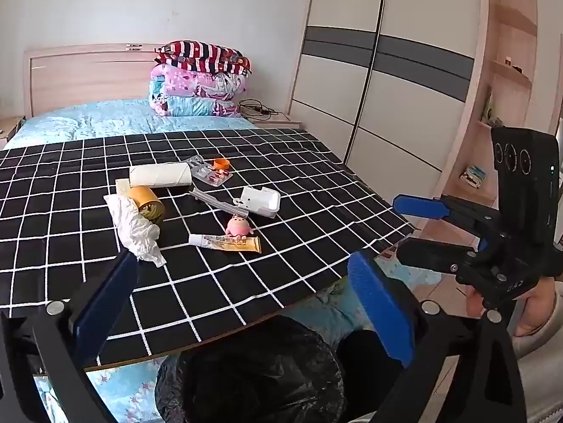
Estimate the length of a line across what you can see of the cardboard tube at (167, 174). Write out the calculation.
Actual span ≈ 9.8 cm
Endpoints: (129, 177), (191, 173)
Span in the image = √((191 - 129)² + (177 - 173)²) = 62 px
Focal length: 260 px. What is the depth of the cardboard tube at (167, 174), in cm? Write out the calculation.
Distance = focal length · actual span / span in the image = 260 · 9.8 / 62 = 41.1 cm
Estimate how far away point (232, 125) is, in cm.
168.7
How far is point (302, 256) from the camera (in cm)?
33.2
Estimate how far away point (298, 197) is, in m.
0.461
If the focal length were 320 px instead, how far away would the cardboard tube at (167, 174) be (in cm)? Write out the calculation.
Distance = focal length · actual span / span in the image = 320 · 9.8 / 62 = 50.6 cm
